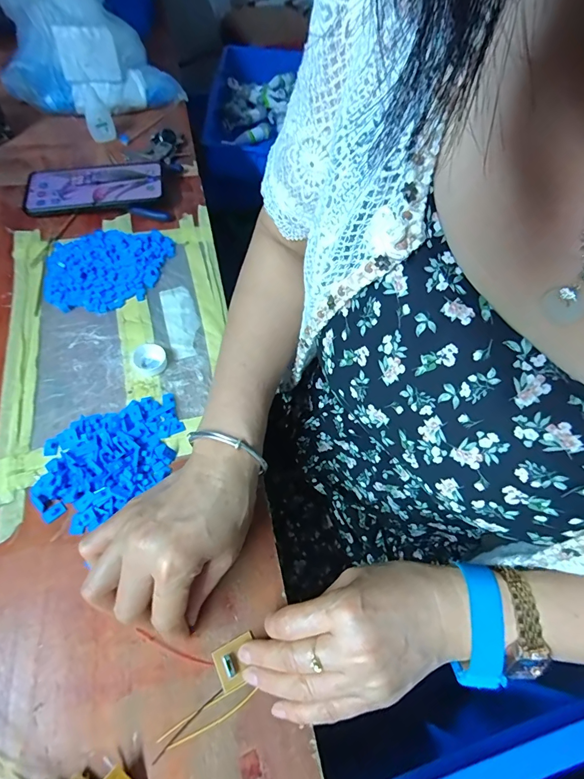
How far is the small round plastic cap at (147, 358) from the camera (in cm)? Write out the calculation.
Edges: (132, 360), (167, 360)
Actual size parallel to the image plane ~ 3.5 cm
Size in pixels = 167 - 132 = 35 px
Focal length ~ 390 px
Distance = focal length * actual size / size in pixels = 390 * 3.5 / 35 = 39.0 cm
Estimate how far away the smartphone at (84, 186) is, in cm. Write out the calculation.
Edges: (24, 196), (162, 183)
Actual size parallel to the image plane ~ 17.6 cm
Size in pixels = sqrt((162 - 24)**2 + (196 - 183)**2) = 139 px
Distance = focal length * actual size / size in pixels = 390 * 17.6 / 139 = 49.4 cm
